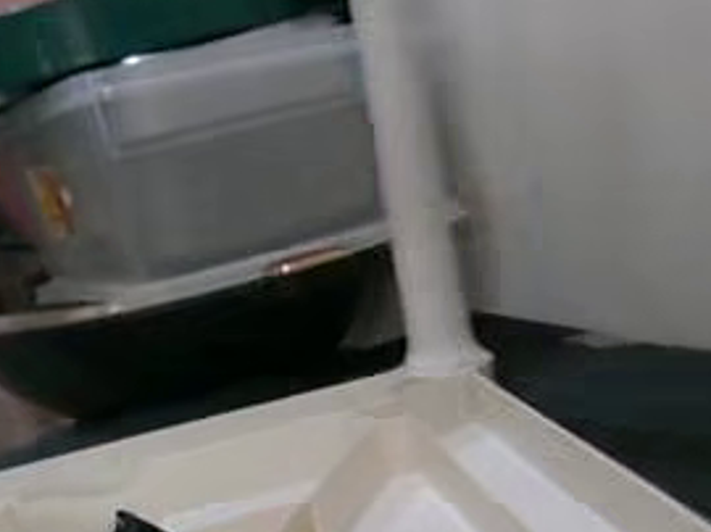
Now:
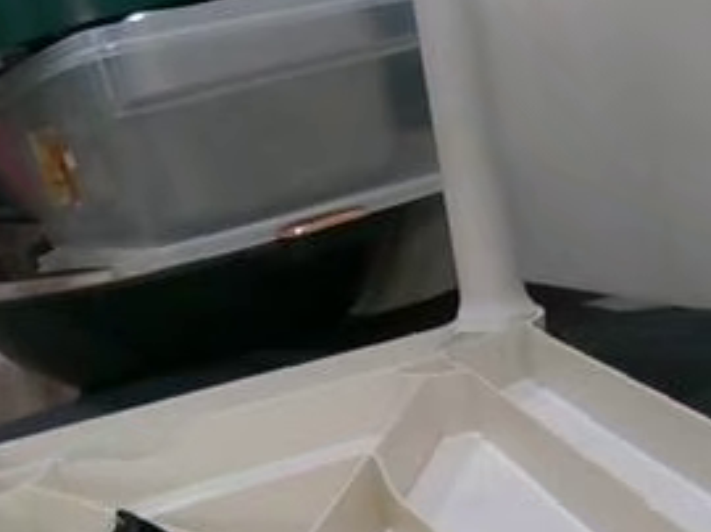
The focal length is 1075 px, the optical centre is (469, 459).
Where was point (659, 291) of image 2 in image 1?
[640, 329]
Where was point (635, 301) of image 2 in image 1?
[612, 337]
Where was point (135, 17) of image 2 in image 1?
[132, 60]
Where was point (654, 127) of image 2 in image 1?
[634, 171]
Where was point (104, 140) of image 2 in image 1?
[98, 179]
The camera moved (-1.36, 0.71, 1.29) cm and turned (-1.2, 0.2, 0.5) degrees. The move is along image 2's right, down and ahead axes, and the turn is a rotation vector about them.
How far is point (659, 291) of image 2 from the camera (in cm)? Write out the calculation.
In image 1: (640, 329)
Lens distortion: small
With the camera's turn undone = (640, 329) rotated by (1.2, -0.2, -0.5) degrees = (635, 305)
Shift in x = 635 - 659 = -24 px
Pixels from centre = 635 - 469 = 166 px
Depth = (focal length * move right - pixels from centre * move ahead) / shift = (1075 * (-1.36) - 166 * 1.29) / (-24) = (-1462 - 214.14) / (-24) = -1676.14 / (-24) = 69.8 cm
